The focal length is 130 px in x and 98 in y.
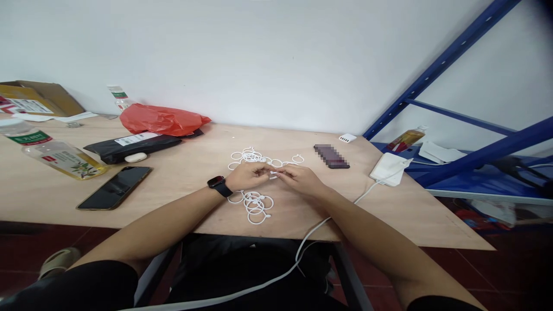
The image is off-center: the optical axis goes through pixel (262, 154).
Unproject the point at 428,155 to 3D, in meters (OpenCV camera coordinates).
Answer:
(0.864, 0.007, 0.694)

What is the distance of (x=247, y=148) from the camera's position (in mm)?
535

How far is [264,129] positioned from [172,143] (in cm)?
41.1

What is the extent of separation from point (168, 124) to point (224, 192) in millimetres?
424

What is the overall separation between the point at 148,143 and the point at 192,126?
0.564 feet

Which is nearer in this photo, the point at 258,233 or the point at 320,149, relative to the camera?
the point at 258,233

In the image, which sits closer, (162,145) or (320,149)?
(162,145)

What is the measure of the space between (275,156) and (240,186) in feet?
0.799

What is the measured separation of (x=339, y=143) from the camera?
62.9 cm

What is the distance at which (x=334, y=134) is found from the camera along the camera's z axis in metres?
0.727

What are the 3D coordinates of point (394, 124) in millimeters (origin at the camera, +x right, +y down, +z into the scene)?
(729, -217, 732)

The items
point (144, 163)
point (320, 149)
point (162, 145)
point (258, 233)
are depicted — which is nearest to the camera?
point (258, 233)

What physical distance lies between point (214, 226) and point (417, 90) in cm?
94.2

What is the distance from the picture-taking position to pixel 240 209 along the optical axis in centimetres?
32.7

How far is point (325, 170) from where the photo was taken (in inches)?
18.76

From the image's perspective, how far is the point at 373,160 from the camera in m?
0.545

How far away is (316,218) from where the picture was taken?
324 mm

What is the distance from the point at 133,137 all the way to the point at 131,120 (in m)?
0.085

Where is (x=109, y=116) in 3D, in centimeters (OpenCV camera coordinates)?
(-79.4, -26.1, 69.6)

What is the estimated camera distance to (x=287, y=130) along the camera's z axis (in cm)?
69.1

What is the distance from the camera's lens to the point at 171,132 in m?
0.517

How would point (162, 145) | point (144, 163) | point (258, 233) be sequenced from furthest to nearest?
point (162, 145)
point (144, 163)
point (258, 233)
